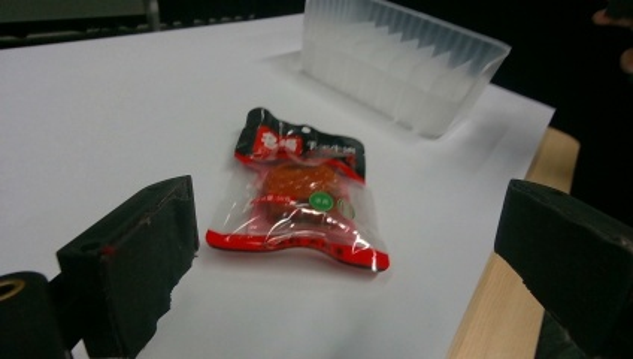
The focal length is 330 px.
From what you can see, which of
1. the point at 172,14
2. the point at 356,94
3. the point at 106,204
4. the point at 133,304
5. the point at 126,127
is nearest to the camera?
the point at 133,304

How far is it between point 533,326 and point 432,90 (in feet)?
0.749

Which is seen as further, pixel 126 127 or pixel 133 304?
pixel 126 127

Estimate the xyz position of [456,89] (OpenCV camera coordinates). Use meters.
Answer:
(0.146, -0.095, 0.339)

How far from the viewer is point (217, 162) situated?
0.898ft

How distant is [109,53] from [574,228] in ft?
1.552

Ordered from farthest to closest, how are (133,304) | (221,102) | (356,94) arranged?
(356,94) > (221,102) > (133,304)

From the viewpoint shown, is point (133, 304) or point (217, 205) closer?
point (133, 304)

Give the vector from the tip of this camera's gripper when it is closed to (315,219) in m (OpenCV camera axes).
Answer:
(-0.010, 0.019, 0.104)

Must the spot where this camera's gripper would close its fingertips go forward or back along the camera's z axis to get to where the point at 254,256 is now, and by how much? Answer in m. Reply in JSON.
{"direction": "forward", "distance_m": 0.096}

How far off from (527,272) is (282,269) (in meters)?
0.151

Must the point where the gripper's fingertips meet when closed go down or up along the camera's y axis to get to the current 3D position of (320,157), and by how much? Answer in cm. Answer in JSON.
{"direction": "up", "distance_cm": 2.6}

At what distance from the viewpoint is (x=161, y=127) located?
29.5 centimetres

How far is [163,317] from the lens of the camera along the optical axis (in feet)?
0.558

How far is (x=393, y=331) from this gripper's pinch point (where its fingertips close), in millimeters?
115

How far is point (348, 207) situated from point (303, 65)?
0.271 meters

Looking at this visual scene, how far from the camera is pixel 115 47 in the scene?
404mm

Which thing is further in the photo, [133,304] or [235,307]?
[235,307]

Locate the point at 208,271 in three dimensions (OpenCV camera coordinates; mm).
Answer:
(-66, 55, 196)

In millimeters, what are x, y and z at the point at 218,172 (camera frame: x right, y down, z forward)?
(-80, -6, 264)

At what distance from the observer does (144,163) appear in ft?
0.841

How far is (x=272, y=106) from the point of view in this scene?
1.189 feet

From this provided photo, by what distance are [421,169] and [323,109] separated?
5.22 inches

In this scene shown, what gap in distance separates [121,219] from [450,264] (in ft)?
0.733

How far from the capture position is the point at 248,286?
0.193 metres

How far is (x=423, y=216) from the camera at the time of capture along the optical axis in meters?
0.270

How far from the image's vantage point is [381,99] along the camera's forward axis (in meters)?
0.381
